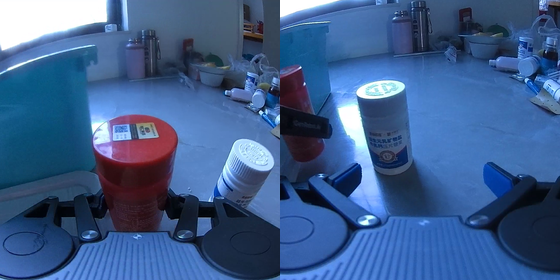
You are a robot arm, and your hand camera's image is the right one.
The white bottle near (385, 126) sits 168 mm from the camera.
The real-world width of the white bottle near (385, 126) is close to 44 mm.
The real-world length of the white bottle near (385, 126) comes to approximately 100 mm.
